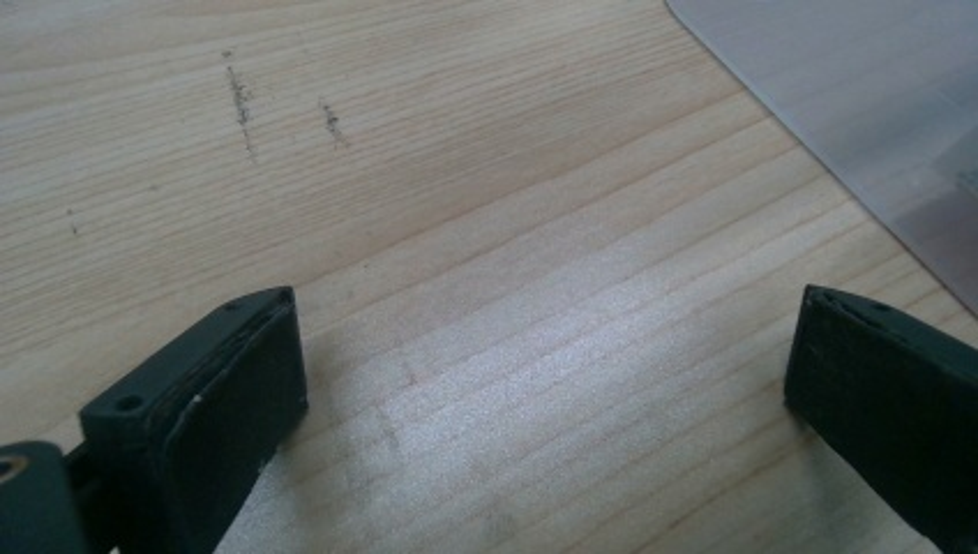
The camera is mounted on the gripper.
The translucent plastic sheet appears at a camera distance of 132 mm.
